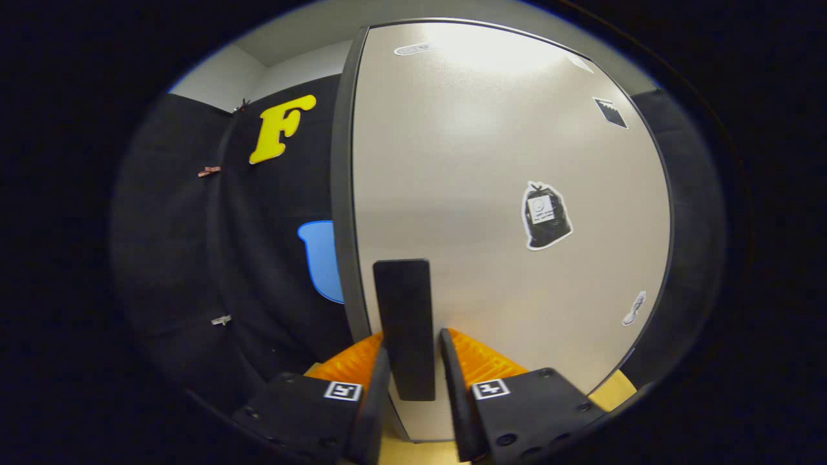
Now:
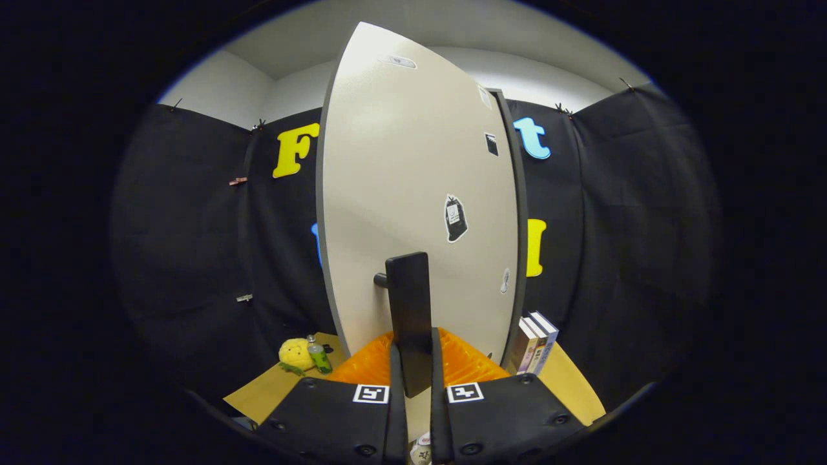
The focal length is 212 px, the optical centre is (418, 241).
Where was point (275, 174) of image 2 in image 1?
[252, 160]
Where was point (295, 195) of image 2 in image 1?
[276, 186]
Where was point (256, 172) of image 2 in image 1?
[232, 159]
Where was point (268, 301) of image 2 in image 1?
[250, 323]
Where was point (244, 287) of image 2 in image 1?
[219, 306]
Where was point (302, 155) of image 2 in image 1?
[289, 133]
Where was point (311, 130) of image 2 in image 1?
[303, 103]
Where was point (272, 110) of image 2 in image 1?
[258, 93]
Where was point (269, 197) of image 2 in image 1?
[246, 191]
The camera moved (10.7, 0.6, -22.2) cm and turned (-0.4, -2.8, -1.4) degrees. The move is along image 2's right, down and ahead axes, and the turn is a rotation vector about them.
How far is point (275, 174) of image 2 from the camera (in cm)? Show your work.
Match in image 1: (252, 160)
Lens distortion: too large to triangulate
Depth ≈ 84.1 cm
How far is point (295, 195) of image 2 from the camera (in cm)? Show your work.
Match in image 1: (276, 186)
Lens distortion: too large to triangulate
Depth ≈ 85.5 cm
